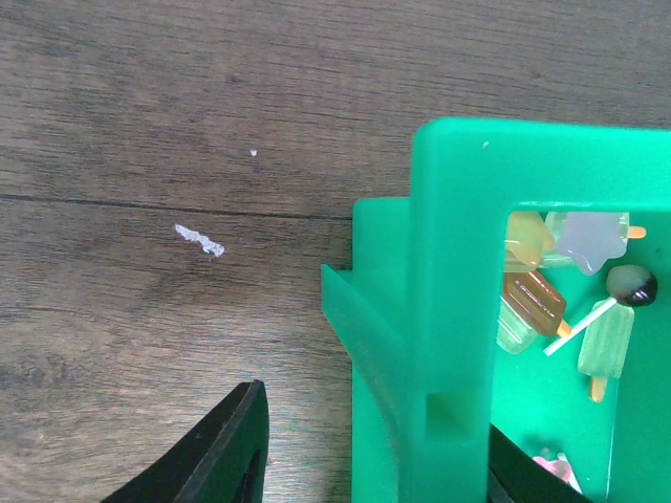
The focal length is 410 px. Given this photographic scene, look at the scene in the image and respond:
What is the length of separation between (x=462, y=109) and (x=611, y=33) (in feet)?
0.192

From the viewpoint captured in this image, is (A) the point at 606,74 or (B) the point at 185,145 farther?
(A) the point at 606,74

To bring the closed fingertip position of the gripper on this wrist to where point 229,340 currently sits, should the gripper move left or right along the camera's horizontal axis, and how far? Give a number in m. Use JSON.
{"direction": "left", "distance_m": 0.033}

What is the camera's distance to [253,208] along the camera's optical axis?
0.387 ft

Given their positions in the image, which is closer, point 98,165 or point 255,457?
point 255,457

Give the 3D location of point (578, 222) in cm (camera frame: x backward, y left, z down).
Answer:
(-12.3, -7.2, -1.0)

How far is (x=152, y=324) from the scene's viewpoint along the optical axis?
117mm

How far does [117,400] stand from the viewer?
118 mm

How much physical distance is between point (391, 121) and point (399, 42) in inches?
0.90

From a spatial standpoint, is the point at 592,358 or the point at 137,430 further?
the point at 592,358

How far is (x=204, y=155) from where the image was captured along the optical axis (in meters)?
0.114

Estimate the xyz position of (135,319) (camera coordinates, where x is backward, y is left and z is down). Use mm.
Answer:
(-116, 58, 18)

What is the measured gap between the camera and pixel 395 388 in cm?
5.9

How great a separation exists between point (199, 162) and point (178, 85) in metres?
0.021

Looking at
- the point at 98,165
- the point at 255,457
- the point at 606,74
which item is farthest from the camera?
the point at 606,74

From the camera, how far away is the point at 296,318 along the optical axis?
12.5cm

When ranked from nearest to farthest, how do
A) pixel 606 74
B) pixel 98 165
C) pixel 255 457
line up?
1. pixel 255 457
2. pixel 98 165
3. pixel 606 74

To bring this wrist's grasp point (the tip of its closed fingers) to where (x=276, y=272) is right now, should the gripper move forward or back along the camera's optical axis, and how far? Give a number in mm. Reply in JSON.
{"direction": "forward", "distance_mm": 27}

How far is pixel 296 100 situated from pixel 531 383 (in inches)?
4.76

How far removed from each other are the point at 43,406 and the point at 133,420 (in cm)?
2.4

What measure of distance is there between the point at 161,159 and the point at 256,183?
0.085 feet

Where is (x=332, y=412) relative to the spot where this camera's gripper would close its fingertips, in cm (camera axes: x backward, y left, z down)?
(-3.6, 0.3, 1.6)

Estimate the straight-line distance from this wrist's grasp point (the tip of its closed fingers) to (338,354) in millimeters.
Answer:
34

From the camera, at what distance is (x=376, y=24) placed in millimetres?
118

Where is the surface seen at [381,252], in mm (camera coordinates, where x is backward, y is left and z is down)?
(-99, -10, -1)

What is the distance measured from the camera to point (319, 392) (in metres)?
0.130

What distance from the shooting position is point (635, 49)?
0.136 metres
